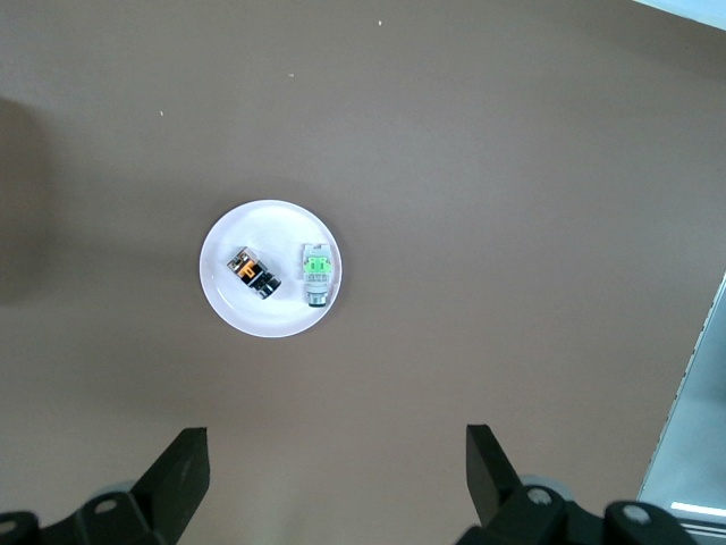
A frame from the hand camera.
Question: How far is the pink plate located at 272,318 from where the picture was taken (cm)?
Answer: 60.3 centimeters.

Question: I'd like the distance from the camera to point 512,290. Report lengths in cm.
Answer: 63.9 centimeters.

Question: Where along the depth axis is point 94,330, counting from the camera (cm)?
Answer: 58.4 centimeters.

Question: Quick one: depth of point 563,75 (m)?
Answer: 0.584 meters.

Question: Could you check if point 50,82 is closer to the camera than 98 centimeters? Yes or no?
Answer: Yes.

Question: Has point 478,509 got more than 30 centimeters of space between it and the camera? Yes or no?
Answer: No.

